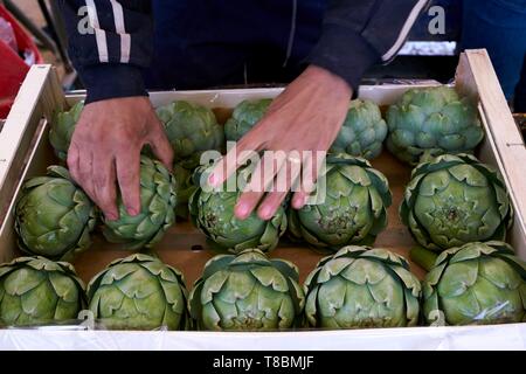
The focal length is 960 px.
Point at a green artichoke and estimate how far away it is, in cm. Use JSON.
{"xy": [362, 290], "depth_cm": 95.4}
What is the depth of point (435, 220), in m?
1.072
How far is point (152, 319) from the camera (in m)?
0.969
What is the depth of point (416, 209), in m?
1.091
